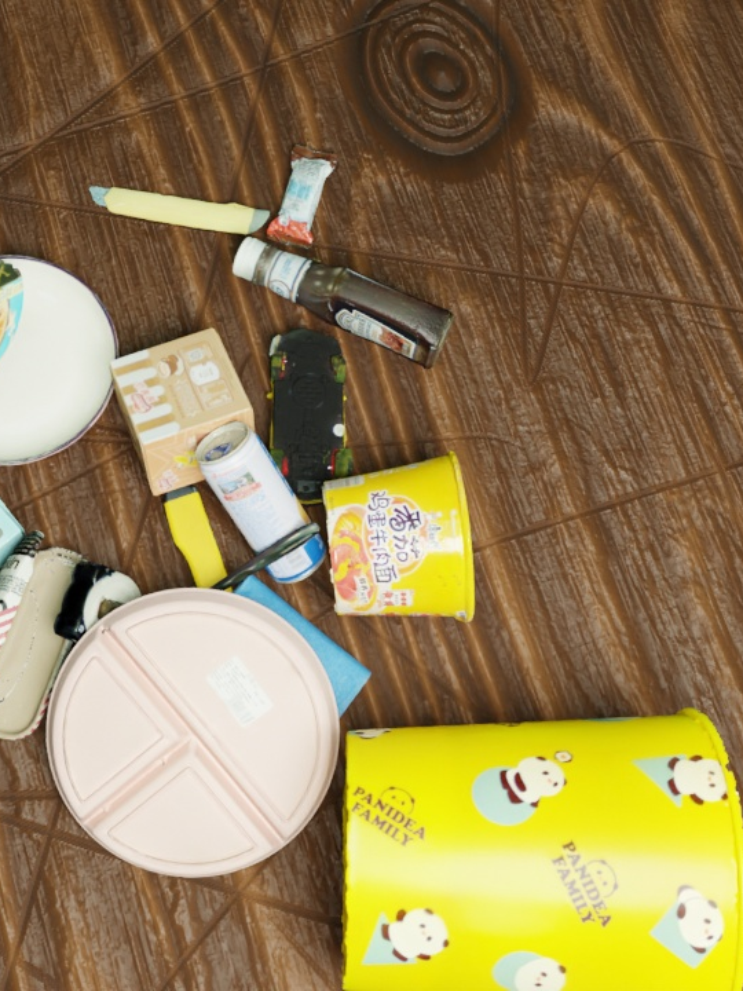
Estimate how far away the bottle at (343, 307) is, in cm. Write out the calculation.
Edges: (237, 249), (444, 342)
Actual span: about 19.7 cm
Apparent span = sqrt((444 - 237)^2 + (342 - 249)^2) = 227 px
Focal length: about 1260 px
Depth = focal length * actual span / apparent span = 1260 * 19.7 / 227 = 109.3 cm
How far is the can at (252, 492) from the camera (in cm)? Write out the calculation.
Edges: (215, 429), (308, 578)
Actual span: about 14.1 cm
Apparent span = sqrt((308 - 215)^2 + (578 - 429)^2) = 176 px
Depth = focal length * actual span / apparent span = 1260 * 14.1 / 176 = 100.9 cm
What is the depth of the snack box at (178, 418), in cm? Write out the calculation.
Edges: (147, 348), (197, 483)
Actual span: about 12.0 cm
Apparent span = sqrt((197 - 147)^2 + (483 - 348)^2) = 144 px
Depth = focal length * actual span / apparent span = 1260 * 12.0 / 144 = 105.0 cm
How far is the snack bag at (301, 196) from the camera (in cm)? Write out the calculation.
Edges: (315, 150), (287, 244)
Actual span: about 9.0 cm
Apparent span = sqrt((315 - 287)^2 + (244 - 150)^2) = 98 px
Depth = focal length * actual span / apparent span = 1260 * 9.0 / 98 = 115.7 cm
